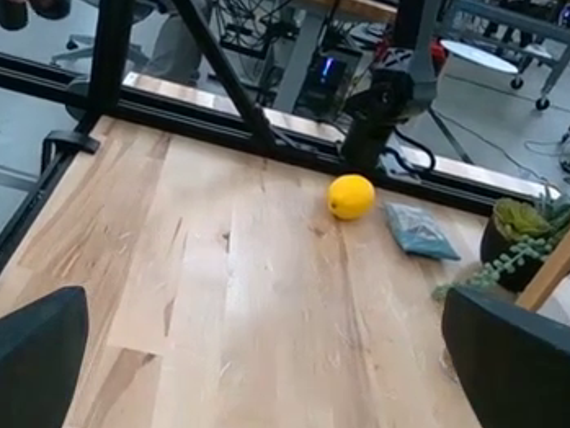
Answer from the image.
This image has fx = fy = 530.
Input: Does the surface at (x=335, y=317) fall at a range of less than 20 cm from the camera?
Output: No.
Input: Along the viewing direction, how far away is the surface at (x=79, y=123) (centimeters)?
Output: 64
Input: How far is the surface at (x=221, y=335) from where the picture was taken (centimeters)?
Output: 42
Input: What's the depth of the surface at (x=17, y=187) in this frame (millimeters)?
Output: 1736
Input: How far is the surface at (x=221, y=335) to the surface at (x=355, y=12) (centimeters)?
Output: 200
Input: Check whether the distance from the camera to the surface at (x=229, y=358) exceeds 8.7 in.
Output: Yes.
